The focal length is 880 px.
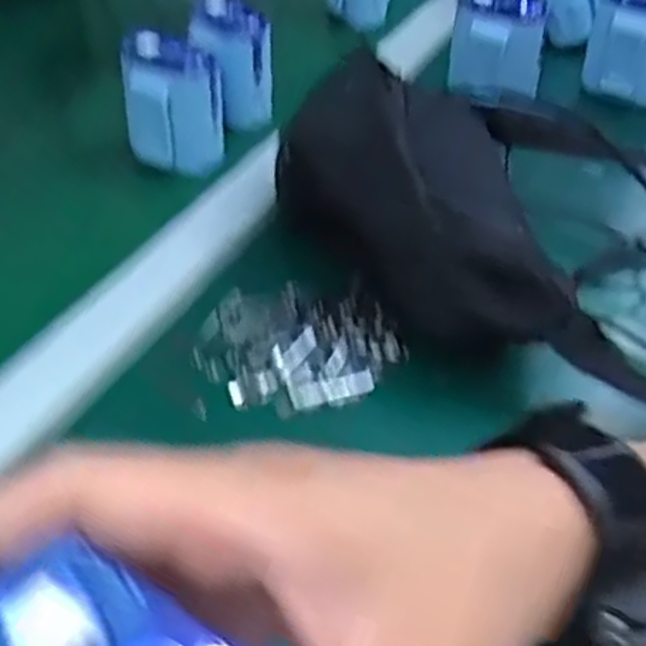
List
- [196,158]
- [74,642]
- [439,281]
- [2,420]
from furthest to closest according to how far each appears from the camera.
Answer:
1. [196,158]
2. [2,420]
3. [439,281]
4. [74,642]

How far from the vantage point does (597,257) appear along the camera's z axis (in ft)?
1.876

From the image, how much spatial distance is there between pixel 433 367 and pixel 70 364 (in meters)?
0.213

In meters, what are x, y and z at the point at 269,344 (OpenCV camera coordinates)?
(-0.029, 0.011, 0.473)

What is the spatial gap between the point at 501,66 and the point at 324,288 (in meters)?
0.259

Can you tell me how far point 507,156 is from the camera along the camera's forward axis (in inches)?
22.46

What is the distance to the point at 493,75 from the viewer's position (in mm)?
661

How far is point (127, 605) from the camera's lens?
18.4 cm

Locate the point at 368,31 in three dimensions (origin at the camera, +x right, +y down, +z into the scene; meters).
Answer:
(0.043, -0.276, 0.823)

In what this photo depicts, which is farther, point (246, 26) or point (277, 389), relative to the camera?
point (246, 26)

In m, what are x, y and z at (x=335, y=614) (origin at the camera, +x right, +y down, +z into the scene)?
(0.003, 0.059, 0.183)

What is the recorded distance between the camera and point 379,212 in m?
0.465

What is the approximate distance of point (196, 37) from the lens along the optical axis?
24.33 inches

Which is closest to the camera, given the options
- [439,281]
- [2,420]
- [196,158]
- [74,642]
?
[74,642]

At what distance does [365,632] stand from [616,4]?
0.608 m

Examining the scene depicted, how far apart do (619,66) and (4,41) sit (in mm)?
611

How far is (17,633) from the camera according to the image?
17.7cm

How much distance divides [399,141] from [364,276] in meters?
0.079

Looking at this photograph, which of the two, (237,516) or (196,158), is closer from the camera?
(237,516)

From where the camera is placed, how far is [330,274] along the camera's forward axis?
506mm

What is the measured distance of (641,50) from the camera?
2.142 feet

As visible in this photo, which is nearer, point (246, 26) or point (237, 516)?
point (237, 516)

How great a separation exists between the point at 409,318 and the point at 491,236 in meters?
0.067
